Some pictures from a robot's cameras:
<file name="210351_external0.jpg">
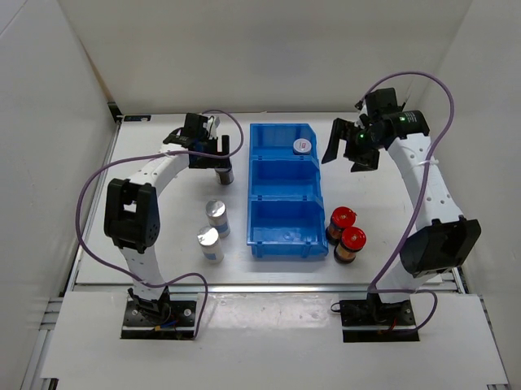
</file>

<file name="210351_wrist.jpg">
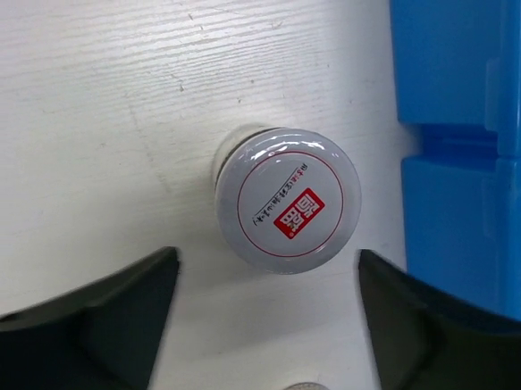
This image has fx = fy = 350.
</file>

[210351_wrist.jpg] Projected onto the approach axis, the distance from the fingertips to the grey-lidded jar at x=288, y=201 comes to 0.013 metres.
